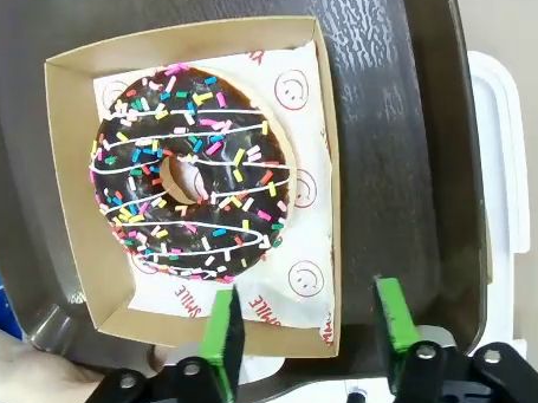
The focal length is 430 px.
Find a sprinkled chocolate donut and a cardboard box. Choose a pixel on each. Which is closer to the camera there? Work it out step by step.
Sprinkled chocolate donut: pixel (182, 112), depth ≈ 16.2 cm
Cardboard box: pixel (104, 271), depth ≈ 21.5 cm
Depths: 16.2 < 21.5
Closer to the camera: sprinkled chocolate donut
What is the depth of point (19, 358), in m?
0.24
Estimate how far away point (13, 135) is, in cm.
23.2
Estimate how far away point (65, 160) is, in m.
0.19
